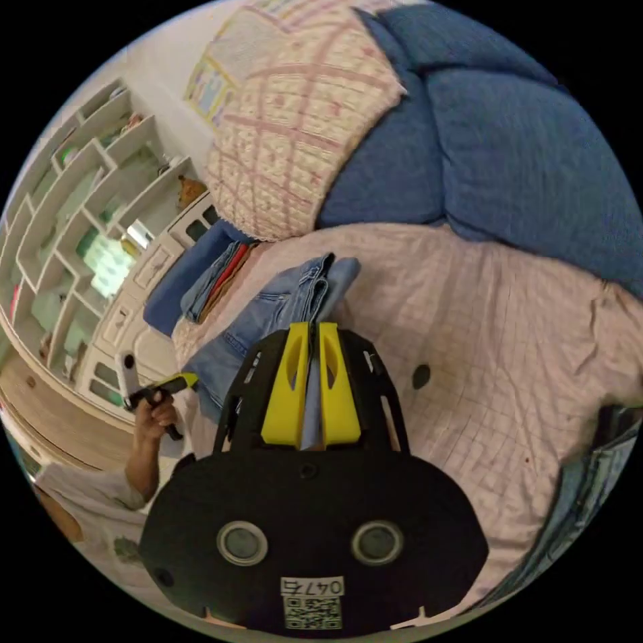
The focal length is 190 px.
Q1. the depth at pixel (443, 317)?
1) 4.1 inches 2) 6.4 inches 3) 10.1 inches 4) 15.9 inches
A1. 3)

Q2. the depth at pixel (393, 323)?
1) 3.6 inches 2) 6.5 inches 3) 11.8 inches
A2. 3)

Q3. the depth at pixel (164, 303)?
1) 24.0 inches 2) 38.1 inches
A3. 2)

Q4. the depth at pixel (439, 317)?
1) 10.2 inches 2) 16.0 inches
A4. 1)

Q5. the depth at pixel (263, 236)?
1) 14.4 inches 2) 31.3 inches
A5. 2)

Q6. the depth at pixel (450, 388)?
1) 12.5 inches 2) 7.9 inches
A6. 2)

